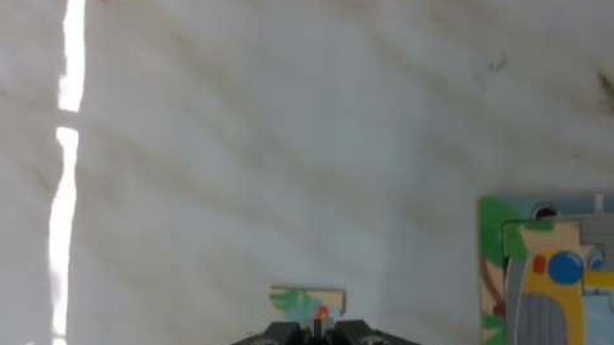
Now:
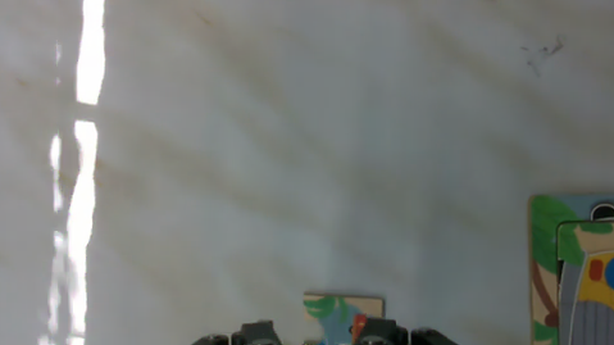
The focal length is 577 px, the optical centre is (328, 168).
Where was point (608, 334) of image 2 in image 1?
[550, 324]
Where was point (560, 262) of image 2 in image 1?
[506, 258]
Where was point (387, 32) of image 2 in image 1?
[348, 47]
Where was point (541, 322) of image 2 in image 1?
[489, 312]
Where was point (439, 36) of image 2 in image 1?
[395, 50]
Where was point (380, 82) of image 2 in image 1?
[341, 93]
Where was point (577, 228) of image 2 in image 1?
[521, 227]
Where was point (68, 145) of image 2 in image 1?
[50, 151]
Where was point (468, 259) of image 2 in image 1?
[423, 256]
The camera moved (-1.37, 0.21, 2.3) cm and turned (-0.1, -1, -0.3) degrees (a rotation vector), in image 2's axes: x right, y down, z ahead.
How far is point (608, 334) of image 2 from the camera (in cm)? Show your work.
Match in image 1: (550, 324)
Lens distortion: small
With the camera's turn undone = (550, 324) rotated by (0.1, 1, 0.3) degrees = (561, 325)
Shift in x = 561 − 608 = -47 px
Pixels from centre = 561 − 328 = 233 px
Depth = (focal length × move right − pixels from centre × move ahead) / shift = (577 × (-1.37) − 233 × 2.3) / (-47) = (-790.49 − 535.9) / (-47) = -1326.39 / (-47) = 28.2 cm
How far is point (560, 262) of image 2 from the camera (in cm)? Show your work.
Match in image 1: (506, 258)
Lens distortion: small
With the camera's turn undone = (506, 258) rotated by (0.1, 1, 0.3) degrees = (517, 258)
Shift in x = 517 − 560 = -43 px
Pixels from centre = 517 − 328 = 189 px
Depth = (focal length × move right − pixels from centre × move ahead) / shift = (577 × (-1.37) − 189 × 2.3) / (-43) = (-790.49 − 434.7) / (-43) = -1225.19 / (-43) = 28.5 cm
